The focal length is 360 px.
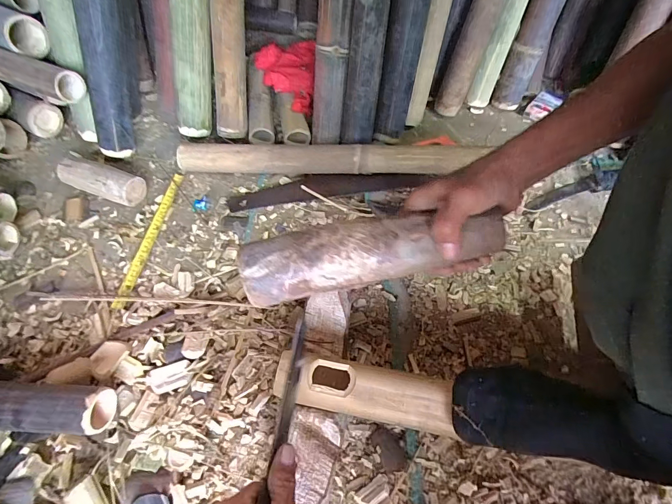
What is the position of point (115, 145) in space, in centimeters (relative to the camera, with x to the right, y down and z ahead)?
(-43.1, -20.8, 70.8)

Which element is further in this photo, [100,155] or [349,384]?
[100,155]

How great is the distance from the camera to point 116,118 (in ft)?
2.276

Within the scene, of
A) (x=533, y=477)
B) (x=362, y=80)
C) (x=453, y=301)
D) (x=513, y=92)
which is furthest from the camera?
(x=513, y=92)

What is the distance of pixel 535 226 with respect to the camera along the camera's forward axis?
0.693 meters

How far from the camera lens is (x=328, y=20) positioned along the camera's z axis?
2.088ft

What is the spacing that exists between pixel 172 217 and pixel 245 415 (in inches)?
15.50

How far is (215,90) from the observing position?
0.731 meters

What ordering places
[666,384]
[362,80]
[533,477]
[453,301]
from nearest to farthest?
[666,384], [533,477], [453,301], [362,80]

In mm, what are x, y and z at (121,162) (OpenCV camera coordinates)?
(-447, -187, 754)

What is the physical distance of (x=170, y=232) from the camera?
2.191 ft

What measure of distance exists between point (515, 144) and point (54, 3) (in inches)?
30.87

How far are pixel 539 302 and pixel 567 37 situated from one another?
755 mm

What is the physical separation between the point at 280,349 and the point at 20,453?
0.345 meters

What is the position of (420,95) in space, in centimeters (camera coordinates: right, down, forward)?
(18.6, -34.6, 80.1)

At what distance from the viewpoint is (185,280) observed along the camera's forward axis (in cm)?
61.5

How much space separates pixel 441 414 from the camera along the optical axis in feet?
1.411

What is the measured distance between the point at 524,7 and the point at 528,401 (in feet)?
2.478

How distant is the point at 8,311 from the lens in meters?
0.573

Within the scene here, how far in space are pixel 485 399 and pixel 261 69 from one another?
30.74 inches

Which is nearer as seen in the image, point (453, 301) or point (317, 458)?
point (317, 458)

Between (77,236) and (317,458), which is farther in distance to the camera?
(77,236)

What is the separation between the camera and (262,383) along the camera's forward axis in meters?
0.528
